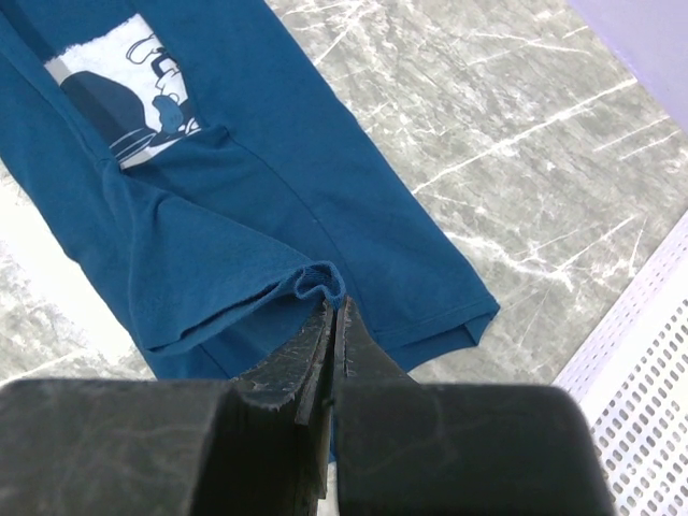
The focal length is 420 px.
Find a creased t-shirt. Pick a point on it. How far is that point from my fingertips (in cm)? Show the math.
Where the fingertips would meet: pixel (336, 308), depth ~ 14.9 cm
Creased t-shirt: pixel (191, 163), depth ~ 31.7 cm
Forward = object depth - fingertip depth = 31.7 - 14.9 = 16.8 cm
Right of the fingertips ~ -11.5 cm
Down from the fingertips ~ -8.8 cm
Total distance = sqrt(forward**2 + right**2 + down**2) = sqrt(16.8**2 + (-11.5)**2 + (-8.8)**2) = 22.2 cm
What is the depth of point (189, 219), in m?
0.28
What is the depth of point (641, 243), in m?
0.37
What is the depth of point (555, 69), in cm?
38.4
